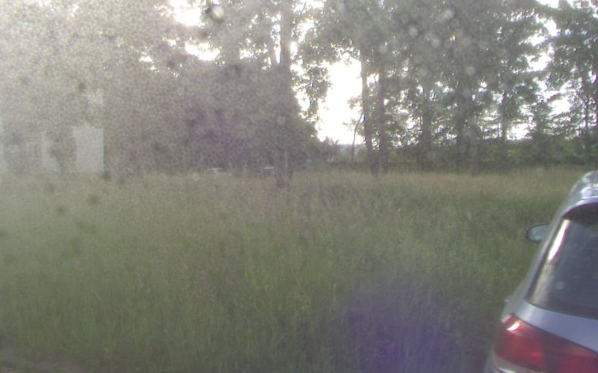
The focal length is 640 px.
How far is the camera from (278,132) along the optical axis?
68.5 ft

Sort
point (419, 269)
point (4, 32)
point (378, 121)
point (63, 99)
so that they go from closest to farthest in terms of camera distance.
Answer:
point (419, 269), point (4, 32), point (63, 99), point (378, 121)

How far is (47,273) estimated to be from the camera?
5.18 metres

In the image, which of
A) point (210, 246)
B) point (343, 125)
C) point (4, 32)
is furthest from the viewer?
point (343, 125)

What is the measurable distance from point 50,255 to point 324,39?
593 inches

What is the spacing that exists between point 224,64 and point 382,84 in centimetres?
2625

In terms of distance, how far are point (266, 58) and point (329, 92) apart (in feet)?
8.10

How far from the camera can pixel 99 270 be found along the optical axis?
16.1ft

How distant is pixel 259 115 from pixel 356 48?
4558 millimetres

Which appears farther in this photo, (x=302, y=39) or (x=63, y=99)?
(x=63, y=99)

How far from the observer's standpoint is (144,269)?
4917 millimetres

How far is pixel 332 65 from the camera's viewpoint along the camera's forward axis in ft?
65.2

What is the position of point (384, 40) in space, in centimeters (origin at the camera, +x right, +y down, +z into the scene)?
(276, -456, 2053)

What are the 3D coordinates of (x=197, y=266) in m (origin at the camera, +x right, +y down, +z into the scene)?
(-0.84, 0.63, 5.24)

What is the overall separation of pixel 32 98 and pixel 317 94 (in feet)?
43.5

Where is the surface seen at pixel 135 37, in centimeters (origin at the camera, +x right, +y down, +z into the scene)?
(-538, -472, 2066)

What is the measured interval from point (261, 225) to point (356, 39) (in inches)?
619

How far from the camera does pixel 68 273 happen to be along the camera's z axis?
5151 millimetres

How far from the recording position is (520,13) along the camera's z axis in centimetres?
670

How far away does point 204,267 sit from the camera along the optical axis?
5.02 meters

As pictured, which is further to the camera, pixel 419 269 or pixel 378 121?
pixel 378 121

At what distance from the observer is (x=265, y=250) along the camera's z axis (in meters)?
4.51

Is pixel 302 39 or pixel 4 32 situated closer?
pixel 4 32
